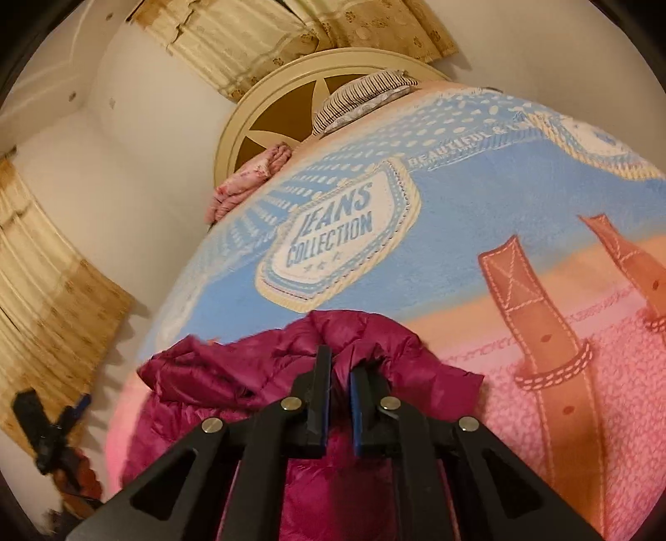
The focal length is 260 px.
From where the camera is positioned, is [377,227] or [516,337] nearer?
[516,337]

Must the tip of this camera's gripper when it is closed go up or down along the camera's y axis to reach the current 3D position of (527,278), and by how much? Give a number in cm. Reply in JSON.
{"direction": "up", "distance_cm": 4.4}

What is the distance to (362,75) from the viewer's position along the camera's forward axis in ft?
3.467

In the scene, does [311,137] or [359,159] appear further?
[311,137]

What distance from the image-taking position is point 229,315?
465mm

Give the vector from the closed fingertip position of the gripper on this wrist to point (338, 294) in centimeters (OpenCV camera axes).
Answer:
(0.1, -2.7, 18.8)

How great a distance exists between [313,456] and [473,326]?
17.0 cm

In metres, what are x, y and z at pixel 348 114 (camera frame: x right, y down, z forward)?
(0.058, -0.830, 1.025)

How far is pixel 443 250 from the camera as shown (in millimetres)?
257

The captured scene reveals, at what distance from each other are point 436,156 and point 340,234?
23.1cm

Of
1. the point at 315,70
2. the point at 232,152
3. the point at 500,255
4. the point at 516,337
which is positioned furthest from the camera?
the point at 232,152

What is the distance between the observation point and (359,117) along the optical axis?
1030mm

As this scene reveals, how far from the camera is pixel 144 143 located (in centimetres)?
142.5

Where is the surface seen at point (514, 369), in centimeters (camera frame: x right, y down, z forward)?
(12.6, 5.8, 14.1)

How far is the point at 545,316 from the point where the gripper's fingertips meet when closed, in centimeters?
16.1

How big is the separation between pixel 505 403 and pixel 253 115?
1.761 m

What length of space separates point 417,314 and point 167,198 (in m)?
2.380

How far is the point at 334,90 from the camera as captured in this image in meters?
1.148

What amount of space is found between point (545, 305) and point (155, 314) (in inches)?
83.88

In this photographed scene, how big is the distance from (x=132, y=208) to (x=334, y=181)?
1982 mm

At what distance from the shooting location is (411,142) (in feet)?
1.660

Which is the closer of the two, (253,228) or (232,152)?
(253,228)

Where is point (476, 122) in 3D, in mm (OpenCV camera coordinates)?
(300, -351, 400)

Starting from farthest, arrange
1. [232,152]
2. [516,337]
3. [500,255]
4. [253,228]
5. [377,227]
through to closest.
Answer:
[232,152], [253,228], [377,227], [500,255], [516,337]

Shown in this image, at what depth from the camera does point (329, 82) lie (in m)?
1.112

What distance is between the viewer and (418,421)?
69mm

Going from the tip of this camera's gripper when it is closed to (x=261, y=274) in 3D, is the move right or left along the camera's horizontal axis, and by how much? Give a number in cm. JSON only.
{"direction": "left", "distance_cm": 15.0}
